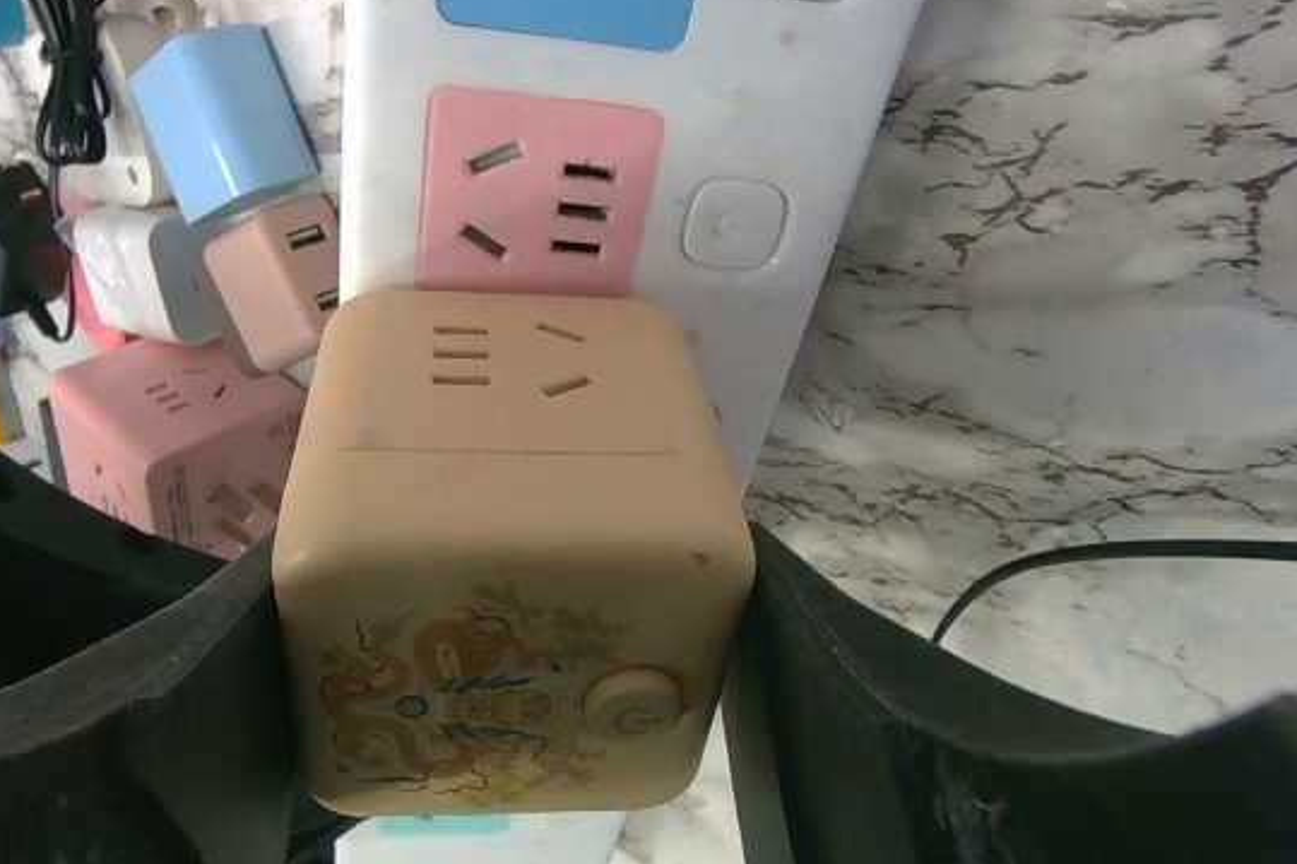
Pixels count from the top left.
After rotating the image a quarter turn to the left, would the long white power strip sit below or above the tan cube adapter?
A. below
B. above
B

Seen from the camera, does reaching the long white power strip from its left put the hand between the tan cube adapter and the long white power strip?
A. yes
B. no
A

